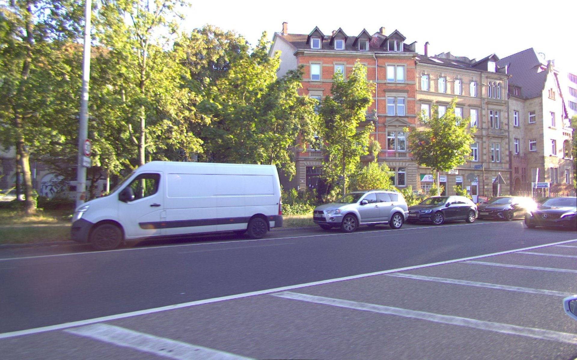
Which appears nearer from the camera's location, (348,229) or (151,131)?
(348,229)

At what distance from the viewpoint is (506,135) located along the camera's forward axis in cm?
3724

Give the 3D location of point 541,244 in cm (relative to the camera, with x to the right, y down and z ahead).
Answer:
(704, 167, 829)

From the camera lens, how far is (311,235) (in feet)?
32.9

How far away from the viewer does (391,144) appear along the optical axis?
35508mm

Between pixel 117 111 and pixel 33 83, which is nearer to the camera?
pixel 33 83

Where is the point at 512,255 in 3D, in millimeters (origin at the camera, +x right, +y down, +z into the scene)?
(5178, 1639, 6906)

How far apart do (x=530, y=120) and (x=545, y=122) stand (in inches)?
67.5

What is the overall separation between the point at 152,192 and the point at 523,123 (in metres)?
46.9

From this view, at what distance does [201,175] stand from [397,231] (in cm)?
744

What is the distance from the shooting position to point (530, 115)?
38615 mm

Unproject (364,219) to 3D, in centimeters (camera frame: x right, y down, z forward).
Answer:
(304, 149, 1220)

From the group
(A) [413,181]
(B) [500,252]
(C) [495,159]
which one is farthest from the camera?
(C) [495,159]

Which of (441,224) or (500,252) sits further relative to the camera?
(441,224)

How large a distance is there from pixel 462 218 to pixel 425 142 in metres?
5.08

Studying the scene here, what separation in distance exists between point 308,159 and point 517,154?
2820cm

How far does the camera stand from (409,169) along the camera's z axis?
3283cm

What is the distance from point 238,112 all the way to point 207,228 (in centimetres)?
453

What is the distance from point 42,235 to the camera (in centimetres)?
890

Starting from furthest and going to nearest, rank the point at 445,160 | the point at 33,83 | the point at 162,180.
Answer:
the point at 445,160 > the point at 33,83 > the point at 162,180

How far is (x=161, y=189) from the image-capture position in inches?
334

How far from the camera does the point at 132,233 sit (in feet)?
26.6

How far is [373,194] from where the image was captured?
1269 centimetres
